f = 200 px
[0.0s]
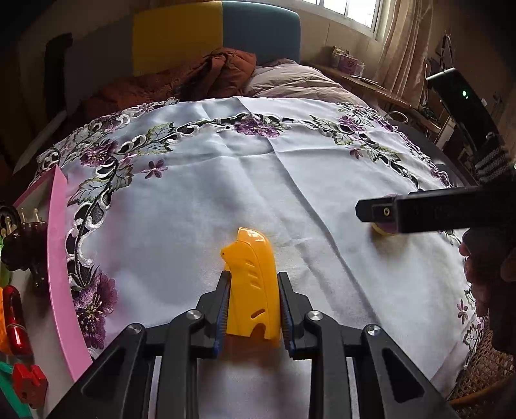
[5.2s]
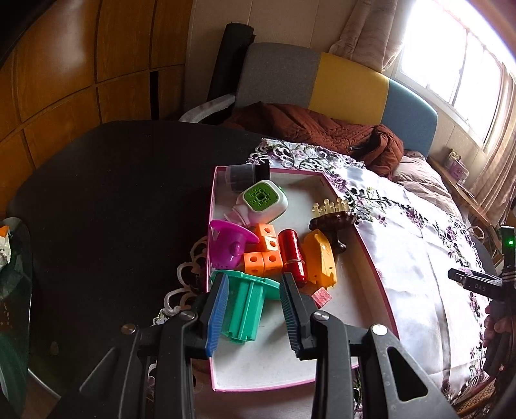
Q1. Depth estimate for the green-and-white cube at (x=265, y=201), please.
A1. around 237 mm

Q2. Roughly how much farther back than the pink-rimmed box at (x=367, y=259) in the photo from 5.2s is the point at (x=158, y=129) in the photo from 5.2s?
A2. around 252 mm

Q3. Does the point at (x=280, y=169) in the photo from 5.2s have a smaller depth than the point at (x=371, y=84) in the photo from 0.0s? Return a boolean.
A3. true

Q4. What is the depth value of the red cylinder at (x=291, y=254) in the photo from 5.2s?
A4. around 214 mm

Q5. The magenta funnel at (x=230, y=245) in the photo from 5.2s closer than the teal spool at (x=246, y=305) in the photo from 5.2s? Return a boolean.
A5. false

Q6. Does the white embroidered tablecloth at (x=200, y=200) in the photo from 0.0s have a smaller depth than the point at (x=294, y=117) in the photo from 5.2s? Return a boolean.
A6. true

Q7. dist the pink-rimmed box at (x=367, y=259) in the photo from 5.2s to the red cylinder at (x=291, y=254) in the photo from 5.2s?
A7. around 101 mm

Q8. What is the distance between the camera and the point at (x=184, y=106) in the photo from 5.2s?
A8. around 1222 mm

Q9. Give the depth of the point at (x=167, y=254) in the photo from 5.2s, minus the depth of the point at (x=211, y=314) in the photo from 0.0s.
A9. 145 mm

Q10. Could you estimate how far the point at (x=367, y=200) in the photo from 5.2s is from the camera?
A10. around 358 mm

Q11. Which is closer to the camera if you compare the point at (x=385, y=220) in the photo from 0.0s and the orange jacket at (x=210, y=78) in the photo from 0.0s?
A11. the point at (x=385, y=220) in the photo from 0.0s

